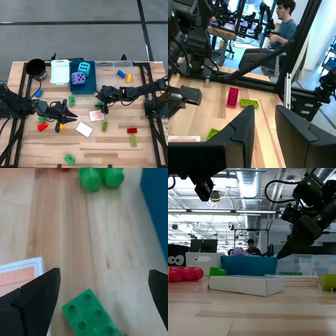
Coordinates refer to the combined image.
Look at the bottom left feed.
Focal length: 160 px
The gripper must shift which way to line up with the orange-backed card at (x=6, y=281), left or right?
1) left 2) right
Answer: 1) left
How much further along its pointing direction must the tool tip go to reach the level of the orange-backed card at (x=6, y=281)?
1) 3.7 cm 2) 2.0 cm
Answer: 1) 3.7 cm
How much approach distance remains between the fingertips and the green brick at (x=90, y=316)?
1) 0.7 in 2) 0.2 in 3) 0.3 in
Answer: 1) 0.7 in
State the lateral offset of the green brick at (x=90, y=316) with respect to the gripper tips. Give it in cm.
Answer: Left by 1.0 cm.
